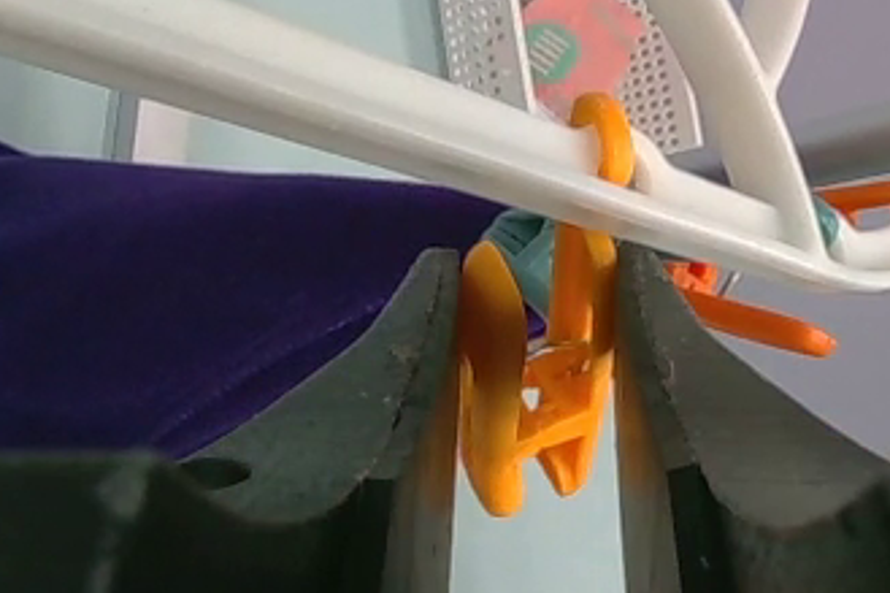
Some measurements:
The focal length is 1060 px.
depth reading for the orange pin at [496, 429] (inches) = 5
